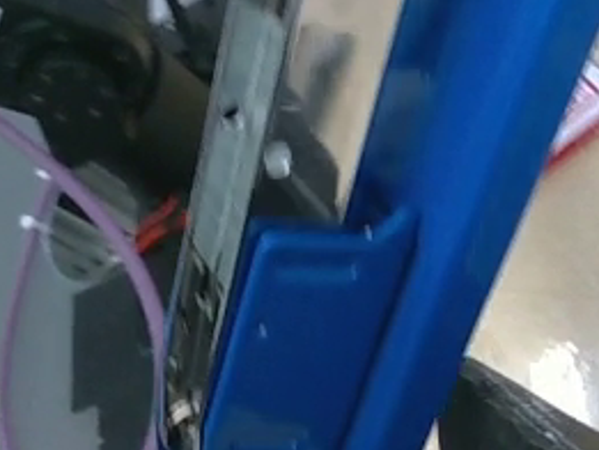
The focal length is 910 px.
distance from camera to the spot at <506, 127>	10.2 cm
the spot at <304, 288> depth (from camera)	10.7 cm
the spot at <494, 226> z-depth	10.7 cm
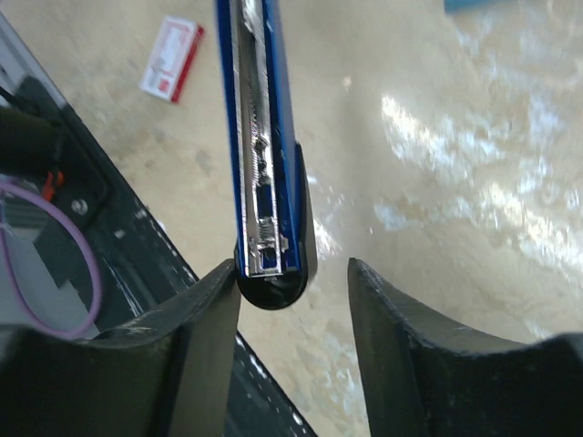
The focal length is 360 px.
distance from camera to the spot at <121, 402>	5.4 cm
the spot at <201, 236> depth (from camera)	29.2 cm
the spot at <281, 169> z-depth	12.1 cm
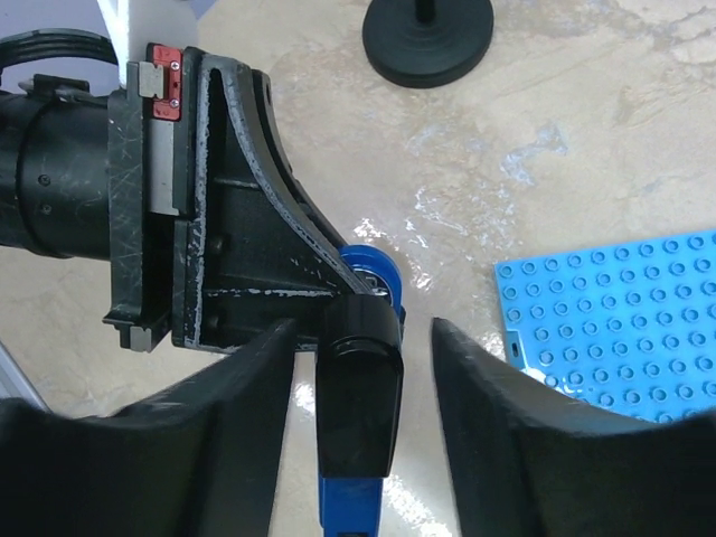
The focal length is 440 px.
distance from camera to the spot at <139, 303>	14.2 cm
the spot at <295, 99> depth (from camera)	40.2 cm
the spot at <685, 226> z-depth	32.0 cm
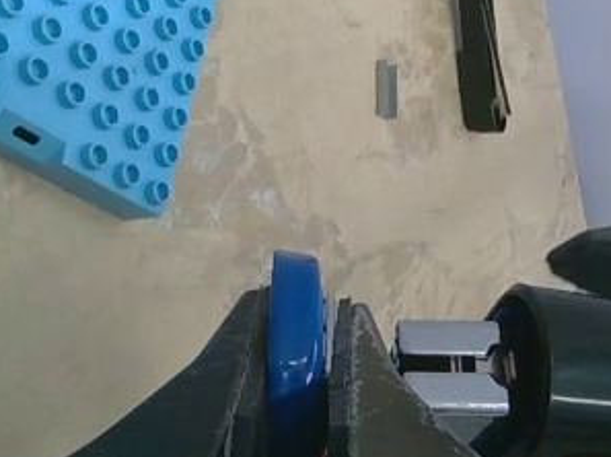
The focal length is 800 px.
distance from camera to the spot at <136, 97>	30.2 cm
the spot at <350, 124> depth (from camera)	46.6 cm
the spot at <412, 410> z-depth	9.2 cm
